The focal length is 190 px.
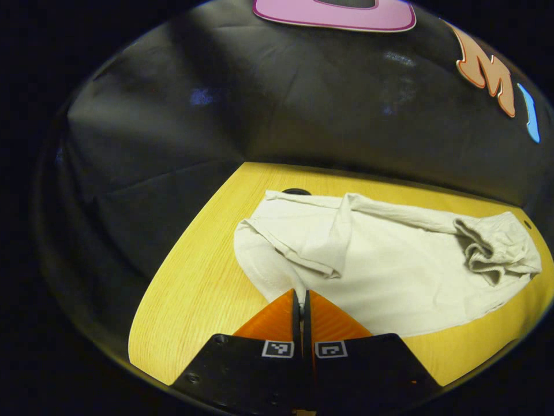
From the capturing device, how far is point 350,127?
28.6cm

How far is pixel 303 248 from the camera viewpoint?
0.199 metres

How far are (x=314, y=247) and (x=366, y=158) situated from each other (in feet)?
0.824

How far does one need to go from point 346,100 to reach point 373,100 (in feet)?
0.157

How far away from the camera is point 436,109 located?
0.193 m

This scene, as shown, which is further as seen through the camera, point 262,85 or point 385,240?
point 262,85

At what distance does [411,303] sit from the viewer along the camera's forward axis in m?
0.127

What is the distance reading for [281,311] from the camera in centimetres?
10.2

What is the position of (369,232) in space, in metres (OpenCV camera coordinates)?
(0.118, 0.036, 0.213)

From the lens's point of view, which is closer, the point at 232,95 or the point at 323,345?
the point at 323,345

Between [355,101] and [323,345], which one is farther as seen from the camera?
[355,101]

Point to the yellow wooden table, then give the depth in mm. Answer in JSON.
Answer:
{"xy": [196, 289], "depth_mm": 170}

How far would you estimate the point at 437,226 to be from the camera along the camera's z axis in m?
0.195

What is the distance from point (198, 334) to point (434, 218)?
0.345m

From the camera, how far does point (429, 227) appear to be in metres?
0.200

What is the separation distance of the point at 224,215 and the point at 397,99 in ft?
1.191

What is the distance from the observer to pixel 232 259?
204mm

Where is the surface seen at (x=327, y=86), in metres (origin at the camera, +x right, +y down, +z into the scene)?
(0.073, -0.227, 0.233)
